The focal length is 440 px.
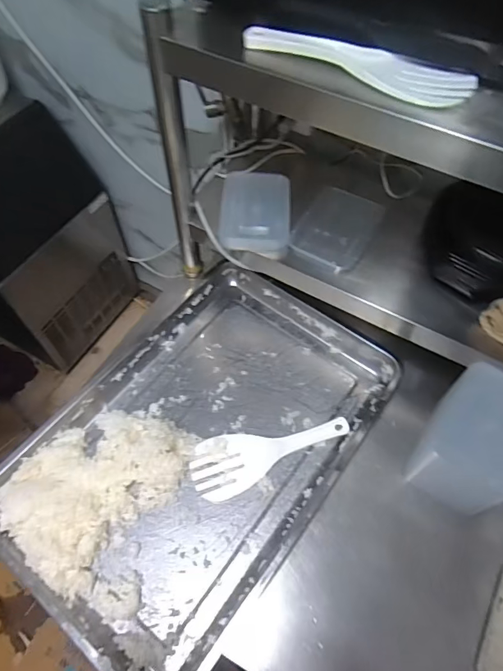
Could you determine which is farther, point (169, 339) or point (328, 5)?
point (169, 339)

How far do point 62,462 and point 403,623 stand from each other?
1.725 feet

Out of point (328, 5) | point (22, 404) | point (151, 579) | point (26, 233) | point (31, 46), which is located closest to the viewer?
point (328, 5)

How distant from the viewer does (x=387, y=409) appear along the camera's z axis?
2.415 feet

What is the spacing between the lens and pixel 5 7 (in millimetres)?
1018

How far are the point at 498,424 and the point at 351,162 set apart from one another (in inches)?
21.10

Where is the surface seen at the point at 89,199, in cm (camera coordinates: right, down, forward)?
(-51.1, -43.0, 137.3)

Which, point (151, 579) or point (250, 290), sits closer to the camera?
point (151, 579)

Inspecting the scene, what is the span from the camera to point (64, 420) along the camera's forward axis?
66.8cm

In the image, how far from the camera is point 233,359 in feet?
2.497

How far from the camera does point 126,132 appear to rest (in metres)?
1.196

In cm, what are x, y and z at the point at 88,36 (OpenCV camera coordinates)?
(-38.3, -70.2, 102.3)

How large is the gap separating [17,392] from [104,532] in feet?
3.893

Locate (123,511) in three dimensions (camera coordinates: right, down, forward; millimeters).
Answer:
(-182, 249, 619)

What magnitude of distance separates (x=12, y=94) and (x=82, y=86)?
0.916 ft

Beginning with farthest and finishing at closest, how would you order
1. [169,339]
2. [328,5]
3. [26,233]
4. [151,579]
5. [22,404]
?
[22,404] → [26,233] → [169,339] → [151,579] → [328,5]

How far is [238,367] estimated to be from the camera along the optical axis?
29.71 inches

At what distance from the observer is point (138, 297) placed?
178.6cm

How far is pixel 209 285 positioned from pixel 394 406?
39.5 cm

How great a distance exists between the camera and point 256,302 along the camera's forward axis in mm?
838

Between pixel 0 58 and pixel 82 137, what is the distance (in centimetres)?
26.3

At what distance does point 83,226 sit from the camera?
4.583 ft

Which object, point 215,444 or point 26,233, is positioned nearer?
point 215,444
